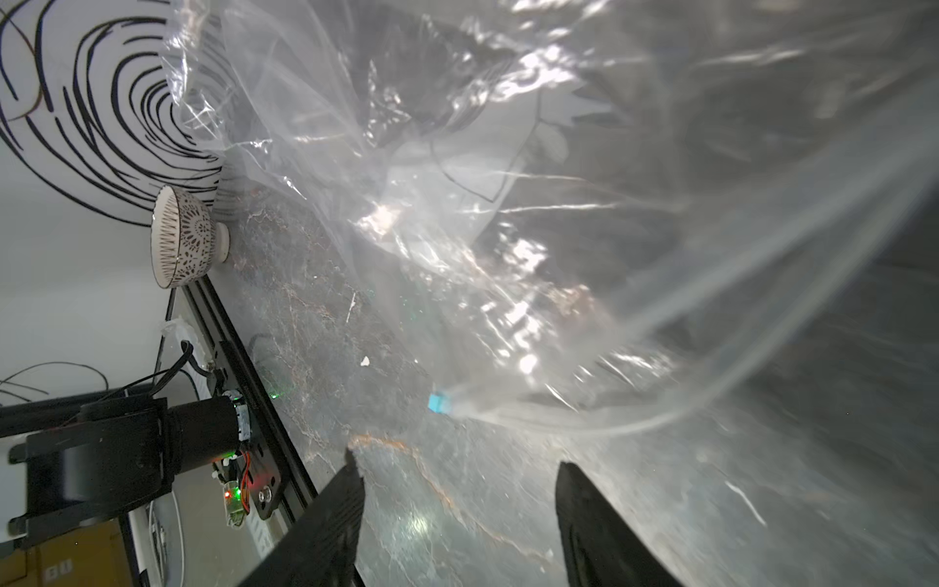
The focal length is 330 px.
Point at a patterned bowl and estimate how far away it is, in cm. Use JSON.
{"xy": [187, 237], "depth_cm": 36.4}
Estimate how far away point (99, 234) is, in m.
0.450
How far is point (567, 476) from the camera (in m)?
0.088
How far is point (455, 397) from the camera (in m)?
0.210
